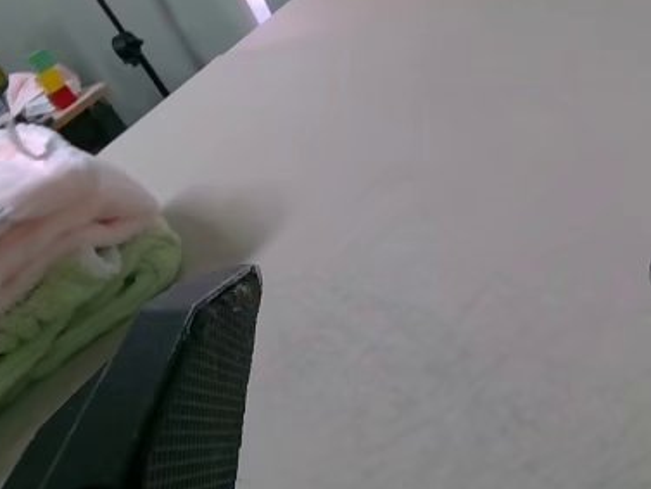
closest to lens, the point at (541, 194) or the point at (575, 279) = point at (575, 279)
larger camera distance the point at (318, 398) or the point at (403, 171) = point at (403, 171)
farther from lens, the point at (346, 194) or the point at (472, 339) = point at (346, 194)
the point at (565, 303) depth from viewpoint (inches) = 9
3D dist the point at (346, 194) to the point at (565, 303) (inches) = 7
